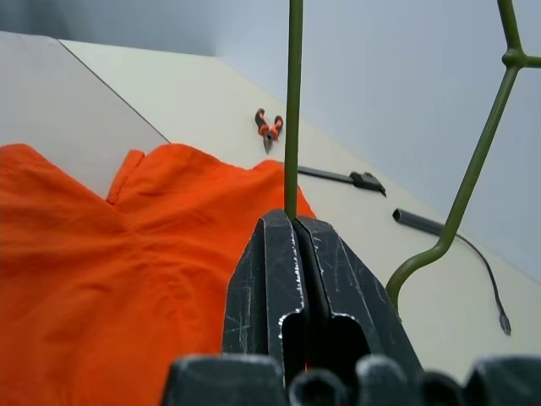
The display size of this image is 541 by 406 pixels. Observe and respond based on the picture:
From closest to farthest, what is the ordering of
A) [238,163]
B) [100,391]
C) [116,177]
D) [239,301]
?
1. [239,301]
2. [100,391]
3. [116,177]
4. [238,163]

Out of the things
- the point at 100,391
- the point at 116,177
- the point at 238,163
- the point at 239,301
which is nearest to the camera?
the point at 239,301

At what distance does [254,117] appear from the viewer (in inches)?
25.45

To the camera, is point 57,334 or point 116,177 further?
point 116,177

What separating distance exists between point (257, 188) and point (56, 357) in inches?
9.88

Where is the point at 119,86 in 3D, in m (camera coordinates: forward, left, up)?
(0.549, 0.243, 0.186)

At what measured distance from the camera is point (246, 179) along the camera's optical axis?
394 millimetres

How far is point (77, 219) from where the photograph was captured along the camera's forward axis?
27.3 cm

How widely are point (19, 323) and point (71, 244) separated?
0.07m

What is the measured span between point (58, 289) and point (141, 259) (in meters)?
0.06

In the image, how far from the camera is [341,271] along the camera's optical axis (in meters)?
0.07

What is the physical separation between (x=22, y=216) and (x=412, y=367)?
29.6cm

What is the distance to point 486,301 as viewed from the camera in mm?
464

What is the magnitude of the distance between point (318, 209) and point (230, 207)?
172 mm

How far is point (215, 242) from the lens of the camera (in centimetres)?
31.6

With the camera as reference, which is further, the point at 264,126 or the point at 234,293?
the point at 264,126

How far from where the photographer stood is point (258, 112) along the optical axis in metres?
0.62

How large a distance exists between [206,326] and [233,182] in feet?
0.60

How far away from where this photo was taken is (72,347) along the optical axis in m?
0.20

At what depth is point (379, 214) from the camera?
0.55 m

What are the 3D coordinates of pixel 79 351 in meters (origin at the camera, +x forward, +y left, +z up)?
(0.199, 0.114, -0.092)

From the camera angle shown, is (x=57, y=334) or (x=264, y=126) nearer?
(x=57, y=334)

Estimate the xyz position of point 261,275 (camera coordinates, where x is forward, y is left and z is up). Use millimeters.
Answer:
(67, 1, -15)
